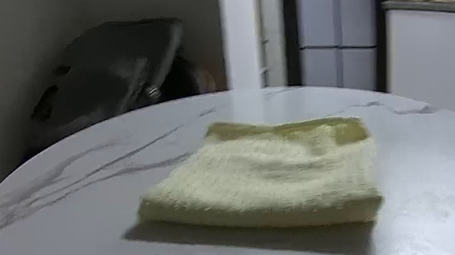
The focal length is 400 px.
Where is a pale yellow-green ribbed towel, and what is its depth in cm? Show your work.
Pixel: (306, 173)
Edge pixels: (166, 178), (373, 169)
Apparent size = √((373 − 166)² + (178 − 169)²) = 207 px
Actual size ≈ 16.3 cm
Distance = focal length × actual size ÷ apparent size = 400 × 16.3 ÷ 207 = 31.5 cm
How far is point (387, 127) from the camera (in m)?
0.453
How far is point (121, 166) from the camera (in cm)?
39.5
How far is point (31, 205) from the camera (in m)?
0.330
